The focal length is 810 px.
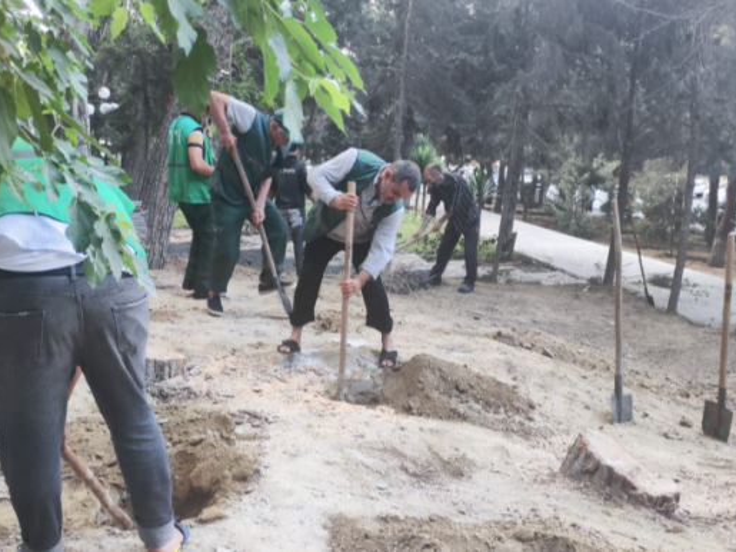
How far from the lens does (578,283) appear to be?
40.4ft

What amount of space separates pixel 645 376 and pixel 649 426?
163cm

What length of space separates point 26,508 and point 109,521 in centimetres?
107

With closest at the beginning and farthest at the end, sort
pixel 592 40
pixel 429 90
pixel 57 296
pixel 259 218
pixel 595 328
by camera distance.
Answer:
1. pixel 57 296
2. pixel 259 218
3. pixel 595 328
4. pixel 592 40
5. pixel 429 90

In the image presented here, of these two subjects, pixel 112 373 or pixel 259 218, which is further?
pixel 259 218

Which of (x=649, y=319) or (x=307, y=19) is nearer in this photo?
(x=307, y=19)

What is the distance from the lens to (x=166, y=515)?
105 inches

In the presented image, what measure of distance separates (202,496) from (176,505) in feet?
0.67

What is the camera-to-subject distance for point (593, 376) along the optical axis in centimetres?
677

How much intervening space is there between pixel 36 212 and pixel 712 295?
38.6 ft

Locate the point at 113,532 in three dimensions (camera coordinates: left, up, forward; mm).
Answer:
(984, -993, 3077)

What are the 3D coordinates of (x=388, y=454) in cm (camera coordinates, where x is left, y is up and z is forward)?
(-10, -91, 412)

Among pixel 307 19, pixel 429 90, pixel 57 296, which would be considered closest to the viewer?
pixel 307 19

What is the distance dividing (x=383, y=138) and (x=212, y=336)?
38.5 ft

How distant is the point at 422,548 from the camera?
3006 mm

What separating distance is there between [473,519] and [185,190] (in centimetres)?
425

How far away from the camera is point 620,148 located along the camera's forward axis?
12.2m

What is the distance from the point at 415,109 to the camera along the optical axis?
14331 millimetres

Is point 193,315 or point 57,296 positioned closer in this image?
point 57,296

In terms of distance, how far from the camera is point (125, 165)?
53.3 ft

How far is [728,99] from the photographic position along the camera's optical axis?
9.80m

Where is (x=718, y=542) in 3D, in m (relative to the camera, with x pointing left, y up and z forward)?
(-1.56, -1.19, 3.67)

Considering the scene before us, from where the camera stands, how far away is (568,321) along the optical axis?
31.4 feet
